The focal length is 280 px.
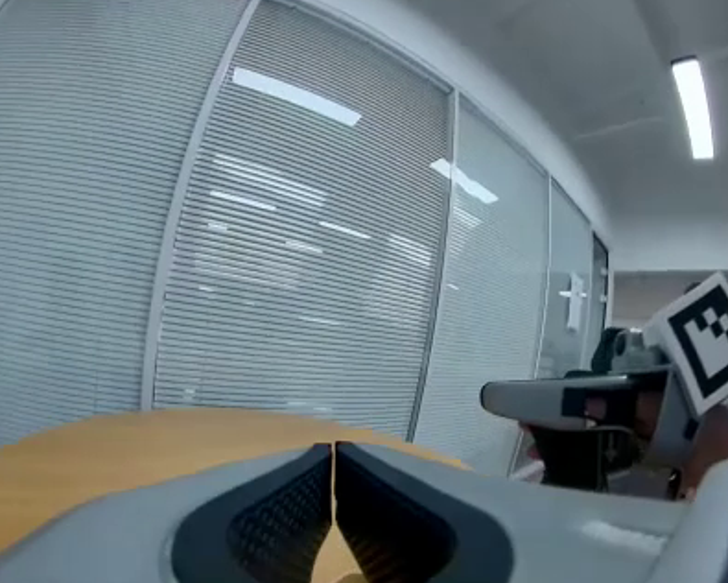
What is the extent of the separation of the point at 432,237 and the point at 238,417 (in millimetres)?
1065

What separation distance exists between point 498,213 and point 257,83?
1389mm

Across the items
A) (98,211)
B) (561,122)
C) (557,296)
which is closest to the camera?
(98,211)

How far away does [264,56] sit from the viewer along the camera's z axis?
2.792 feet

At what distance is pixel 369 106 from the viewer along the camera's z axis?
1092 millimetres

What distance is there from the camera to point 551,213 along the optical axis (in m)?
1.949

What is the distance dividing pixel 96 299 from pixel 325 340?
29.83 inches

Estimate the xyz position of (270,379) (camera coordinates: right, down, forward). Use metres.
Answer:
(-0.317, 0.297, 0.879)

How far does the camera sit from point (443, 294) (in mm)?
1276

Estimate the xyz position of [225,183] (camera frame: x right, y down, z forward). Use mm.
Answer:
(-438, -354, 805)

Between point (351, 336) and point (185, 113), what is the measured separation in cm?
98.3

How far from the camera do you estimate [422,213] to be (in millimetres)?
1232

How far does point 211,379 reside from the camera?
777mm

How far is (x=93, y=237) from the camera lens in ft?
1.954

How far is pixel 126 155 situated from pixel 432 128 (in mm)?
1300

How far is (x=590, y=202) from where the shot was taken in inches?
100.30

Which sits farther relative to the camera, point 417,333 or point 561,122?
point 561,122

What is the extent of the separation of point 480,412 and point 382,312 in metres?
0.918

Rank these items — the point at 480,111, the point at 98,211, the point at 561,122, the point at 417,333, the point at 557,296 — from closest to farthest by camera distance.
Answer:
the point at 98,211 → the point at 417,333 → the point at 480,111 → the point at 557,296 → the point at 561,122

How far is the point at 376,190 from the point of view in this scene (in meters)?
1.105

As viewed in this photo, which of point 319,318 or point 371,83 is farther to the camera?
point 371,83

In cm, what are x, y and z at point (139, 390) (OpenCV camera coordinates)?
(-67.5, 29.3, 65.5)

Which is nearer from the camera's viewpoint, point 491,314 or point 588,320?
point 491,314
